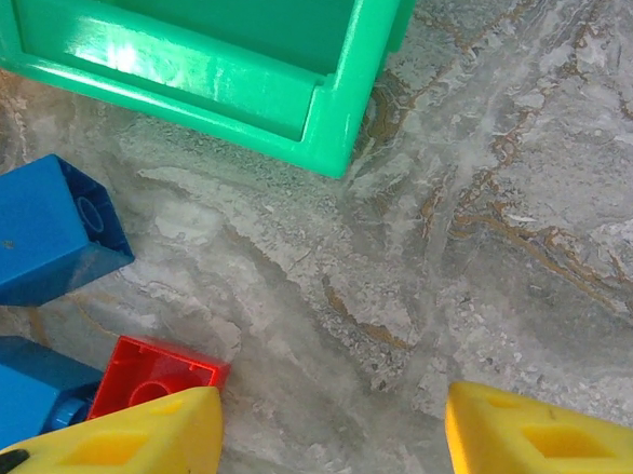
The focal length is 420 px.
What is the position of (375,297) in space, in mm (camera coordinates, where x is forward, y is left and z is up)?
(151, -21, -22)

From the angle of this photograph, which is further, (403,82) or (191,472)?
(403,82)

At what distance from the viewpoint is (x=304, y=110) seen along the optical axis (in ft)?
0.409

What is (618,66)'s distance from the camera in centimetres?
16.9

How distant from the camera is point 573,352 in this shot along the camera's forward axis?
14.5cm

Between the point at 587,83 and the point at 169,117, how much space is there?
6.38 inches

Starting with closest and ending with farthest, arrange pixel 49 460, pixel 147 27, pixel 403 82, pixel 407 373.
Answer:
pixel 49 460
pixel 147 27
pixel 407 373
pixel 403 82

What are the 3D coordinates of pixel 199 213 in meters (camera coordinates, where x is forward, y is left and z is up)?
(0.158, 0.043, 0.009)

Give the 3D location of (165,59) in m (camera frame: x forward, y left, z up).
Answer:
(0.126, 0.044, 0.052)

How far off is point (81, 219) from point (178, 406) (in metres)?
0.076

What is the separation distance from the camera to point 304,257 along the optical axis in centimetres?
15.4

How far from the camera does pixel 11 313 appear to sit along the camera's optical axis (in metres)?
0.151

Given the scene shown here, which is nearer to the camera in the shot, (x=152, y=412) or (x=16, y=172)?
(x=152, y=412)

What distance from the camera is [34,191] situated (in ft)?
0.417

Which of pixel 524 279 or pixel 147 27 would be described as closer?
pixel 147 27

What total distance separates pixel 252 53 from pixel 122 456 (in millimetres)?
106

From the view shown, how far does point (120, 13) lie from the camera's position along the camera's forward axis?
124 millimetres

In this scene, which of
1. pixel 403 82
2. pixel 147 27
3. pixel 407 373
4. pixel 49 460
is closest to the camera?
pixel 49 460

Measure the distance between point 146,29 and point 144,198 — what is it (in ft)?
0.196

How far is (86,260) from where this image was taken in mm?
134

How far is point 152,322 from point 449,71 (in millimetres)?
149

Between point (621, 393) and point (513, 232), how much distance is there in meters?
0.067

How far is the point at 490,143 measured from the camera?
0.163 meters
